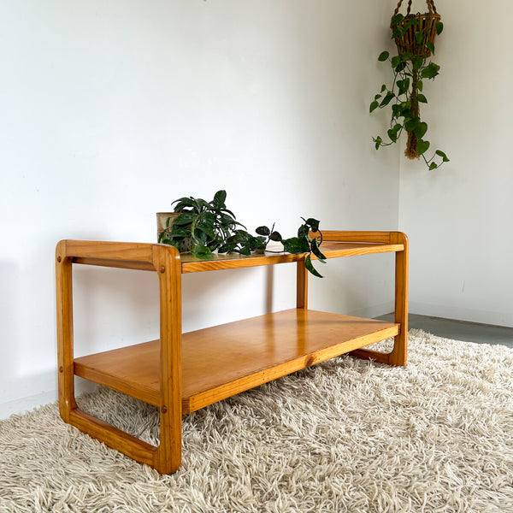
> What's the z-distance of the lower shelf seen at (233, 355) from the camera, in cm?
195.6 cm
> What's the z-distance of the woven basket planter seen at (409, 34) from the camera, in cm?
319.6 cm
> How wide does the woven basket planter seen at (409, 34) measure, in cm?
17.6 cm
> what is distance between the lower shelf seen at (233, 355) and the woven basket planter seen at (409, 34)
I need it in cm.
189.9 cm
